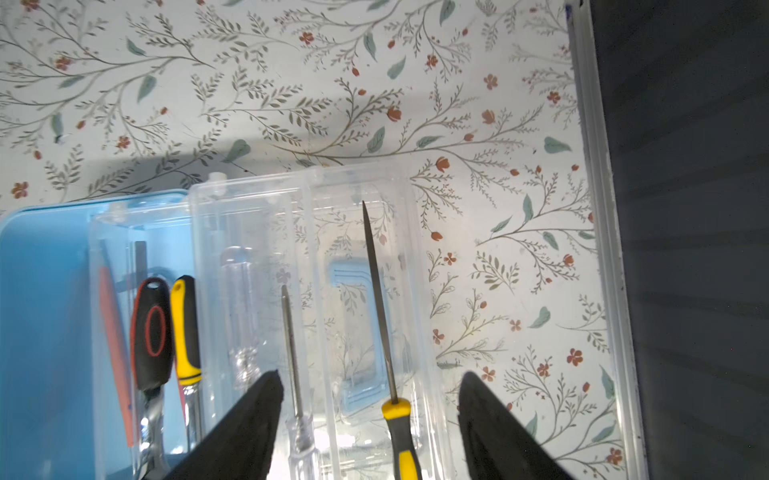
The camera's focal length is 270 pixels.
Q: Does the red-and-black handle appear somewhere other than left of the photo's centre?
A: no
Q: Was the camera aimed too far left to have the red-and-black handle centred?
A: no
